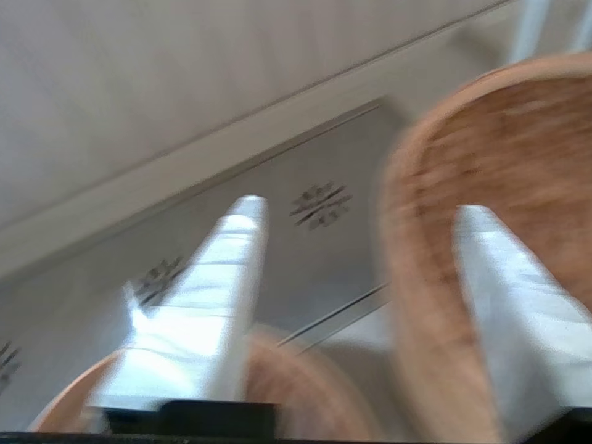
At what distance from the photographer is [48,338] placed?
586 millimetres

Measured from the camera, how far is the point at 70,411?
307 mm

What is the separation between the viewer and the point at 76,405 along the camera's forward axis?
0.31 metres

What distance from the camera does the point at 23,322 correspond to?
0.61 m

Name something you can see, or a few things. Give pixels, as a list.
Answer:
- lid (580,185)

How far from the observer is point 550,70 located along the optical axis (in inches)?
10.41

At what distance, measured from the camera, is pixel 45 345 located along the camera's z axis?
1.909 ft

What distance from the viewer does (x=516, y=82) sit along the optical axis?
10.55 inches

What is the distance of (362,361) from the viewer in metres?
0.46
